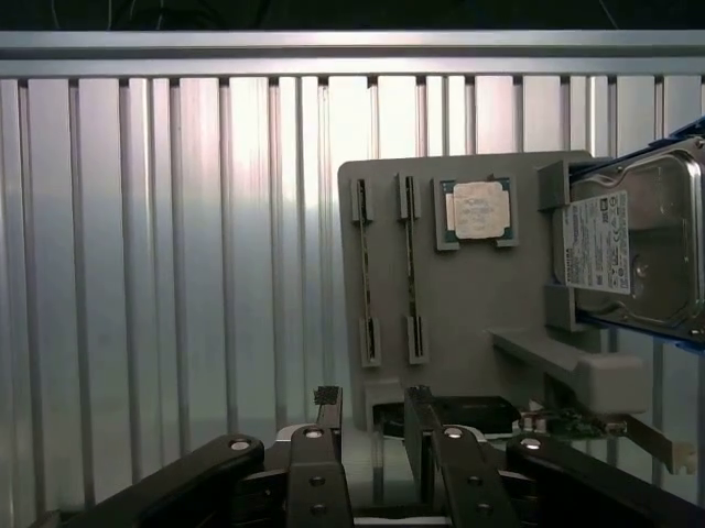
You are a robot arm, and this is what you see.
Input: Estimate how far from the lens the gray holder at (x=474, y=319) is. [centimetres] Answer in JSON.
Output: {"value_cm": 34.8}
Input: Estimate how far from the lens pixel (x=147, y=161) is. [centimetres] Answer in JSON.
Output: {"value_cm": 34.9}
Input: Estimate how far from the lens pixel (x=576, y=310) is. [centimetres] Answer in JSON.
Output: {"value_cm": 31.8}
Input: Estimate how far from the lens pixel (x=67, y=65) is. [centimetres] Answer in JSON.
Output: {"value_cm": 34.5}
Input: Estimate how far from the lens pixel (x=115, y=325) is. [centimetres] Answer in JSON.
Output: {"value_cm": 35.0}
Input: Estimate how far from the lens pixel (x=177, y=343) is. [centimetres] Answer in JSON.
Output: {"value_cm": 35.1}
